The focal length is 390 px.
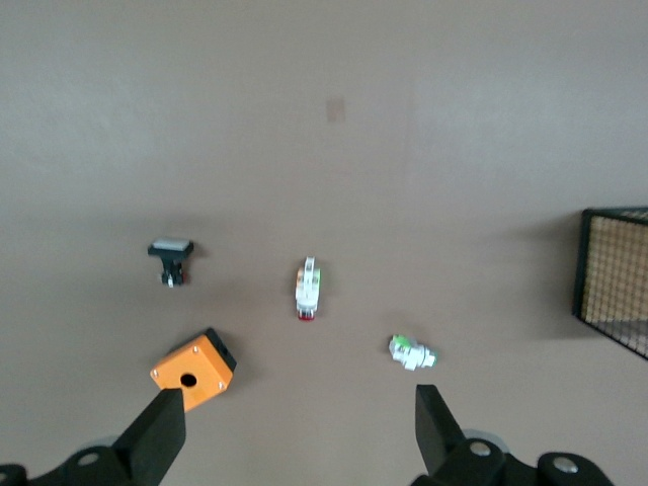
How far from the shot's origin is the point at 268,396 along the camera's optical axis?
589 mm

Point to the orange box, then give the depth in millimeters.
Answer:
(193, 370), 508 millimeters

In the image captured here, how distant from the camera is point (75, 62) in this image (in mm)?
489

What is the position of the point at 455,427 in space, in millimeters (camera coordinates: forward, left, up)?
(118, -39, -55)

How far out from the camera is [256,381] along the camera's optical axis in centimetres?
58.4

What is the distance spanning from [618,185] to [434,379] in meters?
0.369

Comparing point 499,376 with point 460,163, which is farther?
point 499,376

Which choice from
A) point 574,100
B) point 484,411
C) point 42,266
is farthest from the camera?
point 484,411

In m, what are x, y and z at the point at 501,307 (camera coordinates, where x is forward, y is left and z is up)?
(0.562, -0.251, -0.086)

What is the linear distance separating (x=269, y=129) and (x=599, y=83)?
428 millimetres

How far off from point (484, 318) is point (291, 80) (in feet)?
1.384

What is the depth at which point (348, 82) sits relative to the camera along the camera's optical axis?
1.628ft

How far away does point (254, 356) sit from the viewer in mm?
576

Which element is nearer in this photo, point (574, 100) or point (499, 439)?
point (574, 100)

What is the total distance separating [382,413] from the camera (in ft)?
1.955

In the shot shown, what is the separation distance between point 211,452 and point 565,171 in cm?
66.0

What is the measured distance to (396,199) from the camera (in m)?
0.529

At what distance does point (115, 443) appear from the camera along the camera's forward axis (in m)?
0.114
